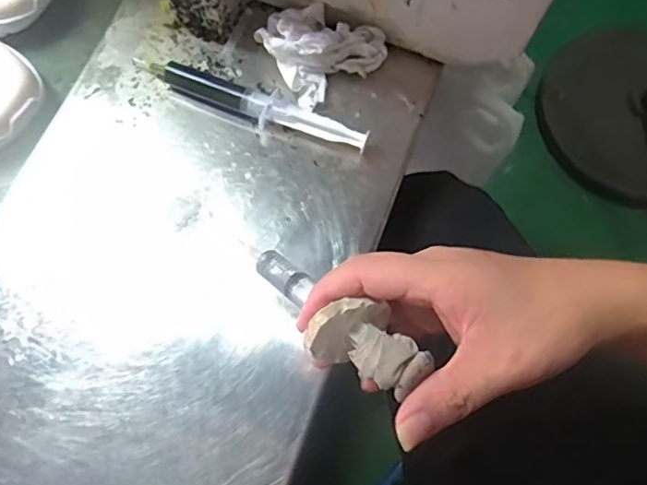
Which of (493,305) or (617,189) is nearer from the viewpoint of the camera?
(493,305)

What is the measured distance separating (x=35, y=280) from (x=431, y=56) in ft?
0.99

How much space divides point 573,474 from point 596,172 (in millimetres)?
813

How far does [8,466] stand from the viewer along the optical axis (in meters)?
0.31

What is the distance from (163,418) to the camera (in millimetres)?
327

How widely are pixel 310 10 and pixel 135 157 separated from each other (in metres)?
0.16

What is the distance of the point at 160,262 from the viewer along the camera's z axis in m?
0.36

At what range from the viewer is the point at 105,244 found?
14.19 inches

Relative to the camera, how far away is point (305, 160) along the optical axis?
0.38 meters

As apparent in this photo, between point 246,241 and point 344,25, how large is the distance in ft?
0.52

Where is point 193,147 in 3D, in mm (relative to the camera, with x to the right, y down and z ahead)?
(-87, -64, 380)

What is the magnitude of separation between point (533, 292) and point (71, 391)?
25.9cm

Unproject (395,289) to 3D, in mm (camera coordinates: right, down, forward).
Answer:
(33, 21, 263)

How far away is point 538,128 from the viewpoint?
1114mm

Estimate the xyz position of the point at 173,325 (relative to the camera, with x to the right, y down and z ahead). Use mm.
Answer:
(-91, 50, 343)

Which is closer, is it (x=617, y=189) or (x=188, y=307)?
(x=188, y=307)

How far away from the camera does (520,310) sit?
251 mm

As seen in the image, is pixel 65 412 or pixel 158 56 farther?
pixel 158 56

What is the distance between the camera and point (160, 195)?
1.212 feet

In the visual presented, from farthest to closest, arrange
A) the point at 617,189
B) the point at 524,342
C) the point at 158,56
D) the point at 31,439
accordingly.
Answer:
the point at 617,189 > the point at 158,56 > the point at 31,439 > the point at 524,342

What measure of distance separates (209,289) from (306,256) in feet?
0.21

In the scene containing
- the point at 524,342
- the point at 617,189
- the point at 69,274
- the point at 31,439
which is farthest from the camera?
the point at 617,189

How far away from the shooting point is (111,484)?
0.31m
